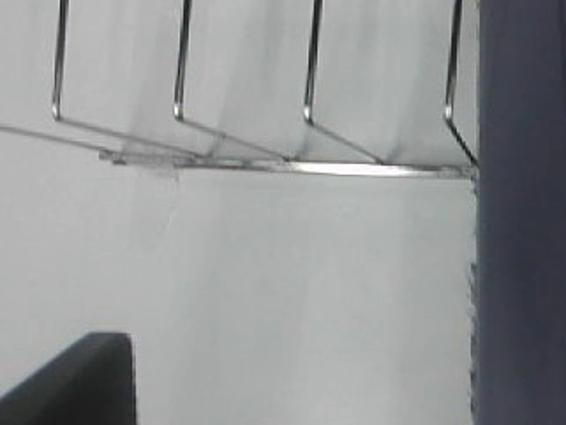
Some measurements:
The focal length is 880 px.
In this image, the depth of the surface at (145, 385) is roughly 37.6 centimeters.
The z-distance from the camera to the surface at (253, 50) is 35.9 centimeters.
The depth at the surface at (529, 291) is 24.9 centimeters.
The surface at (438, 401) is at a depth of 33.8 centimeters.
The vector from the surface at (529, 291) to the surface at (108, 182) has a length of 19.7 centimeters.
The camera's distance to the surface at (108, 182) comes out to 38.0 centimeters.
